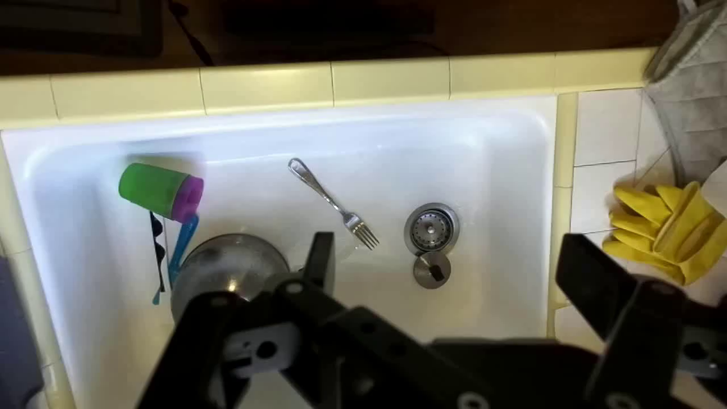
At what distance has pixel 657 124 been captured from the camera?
0.699m

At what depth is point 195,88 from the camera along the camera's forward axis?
492 mm

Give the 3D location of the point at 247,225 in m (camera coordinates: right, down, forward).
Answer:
(-0.206, 0.034, 0.722)

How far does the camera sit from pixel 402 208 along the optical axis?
30.48 inches

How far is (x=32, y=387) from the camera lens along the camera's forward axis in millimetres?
534

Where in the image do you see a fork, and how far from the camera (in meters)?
(324, 196), 0.734 meters

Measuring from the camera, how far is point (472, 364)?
89 millimetres

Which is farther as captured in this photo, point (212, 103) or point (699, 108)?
point (699, 108)

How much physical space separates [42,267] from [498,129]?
0.697 m

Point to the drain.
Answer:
(423, 227)

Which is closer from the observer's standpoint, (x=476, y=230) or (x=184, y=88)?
(x=184, y=88)

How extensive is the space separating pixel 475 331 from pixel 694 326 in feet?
2.618

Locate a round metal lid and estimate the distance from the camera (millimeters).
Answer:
[425,278], 806 millimeters

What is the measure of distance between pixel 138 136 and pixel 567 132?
0.622m

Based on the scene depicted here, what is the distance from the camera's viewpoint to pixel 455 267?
0.824 meters

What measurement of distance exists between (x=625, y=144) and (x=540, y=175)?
0.161 m

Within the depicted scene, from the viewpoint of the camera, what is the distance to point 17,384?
1.703 feet

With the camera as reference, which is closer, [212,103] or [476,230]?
[212,103]

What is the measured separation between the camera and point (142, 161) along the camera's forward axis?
648mm

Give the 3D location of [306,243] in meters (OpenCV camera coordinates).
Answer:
(-0.108, 0.068, 0.750)

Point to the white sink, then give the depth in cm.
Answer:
(517, 170), 72.3 cm
